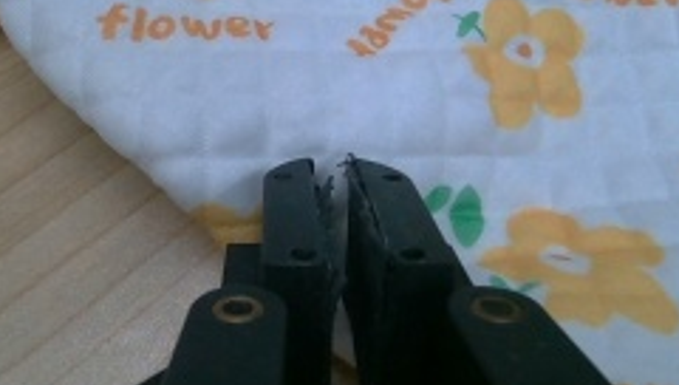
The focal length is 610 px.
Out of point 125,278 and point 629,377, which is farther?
point 125,278

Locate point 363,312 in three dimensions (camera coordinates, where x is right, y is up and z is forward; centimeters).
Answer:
(0.3, -1.6, 8.1)

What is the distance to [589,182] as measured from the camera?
10.8cm

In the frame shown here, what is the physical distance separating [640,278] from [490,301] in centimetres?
3.1

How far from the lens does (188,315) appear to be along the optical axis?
0.066 meters

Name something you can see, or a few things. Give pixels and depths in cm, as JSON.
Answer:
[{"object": "dress", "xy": [519, 9], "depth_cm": 12.3}]

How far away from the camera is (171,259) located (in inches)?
4.27

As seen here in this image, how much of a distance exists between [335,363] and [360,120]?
1.44 inches

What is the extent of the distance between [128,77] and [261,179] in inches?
1.20

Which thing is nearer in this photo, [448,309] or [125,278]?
[448,309]

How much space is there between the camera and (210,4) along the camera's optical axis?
113mm

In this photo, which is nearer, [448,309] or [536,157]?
[448,309]

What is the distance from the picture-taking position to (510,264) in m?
0.092

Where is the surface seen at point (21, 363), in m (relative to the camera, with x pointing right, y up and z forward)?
(-0.053, -0.029, 0.097)

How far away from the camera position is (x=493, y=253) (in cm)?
9.3

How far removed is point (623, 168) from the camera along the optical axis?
0.384ft

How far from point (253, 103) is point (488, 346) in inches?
1.92

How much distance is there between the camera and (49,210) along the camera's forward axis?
4.26 inches
